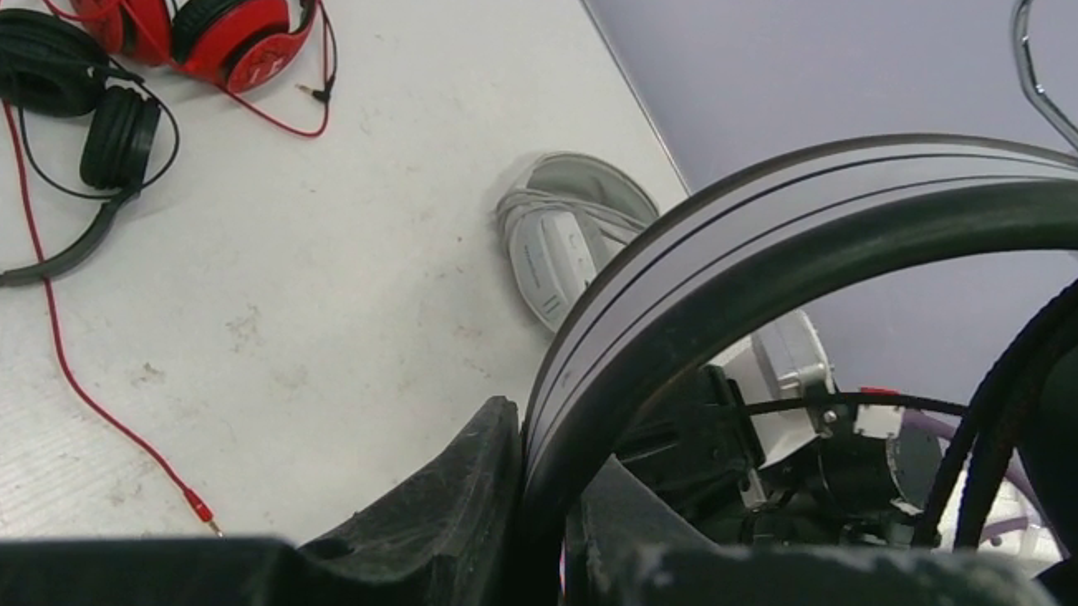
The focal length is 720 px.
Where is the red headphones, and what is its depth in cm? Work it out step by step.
Position in the image: (231, 40)
Opposite edges: (75, 9), (315, 9)
Apparent size = 315 - 75 = 240 px
Real size ≈ 16.6 cm
Distance from the camera = focal length × real size / apparent size = 720 × 16.6 / 240 = 49.8 cm
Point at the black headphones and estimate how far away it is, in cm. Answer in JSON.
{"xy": [40, 65], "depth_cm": 42.5}
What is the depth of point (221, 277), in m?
0.514
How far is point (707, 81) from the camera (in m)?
0.829
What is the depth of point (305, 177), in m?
0.570
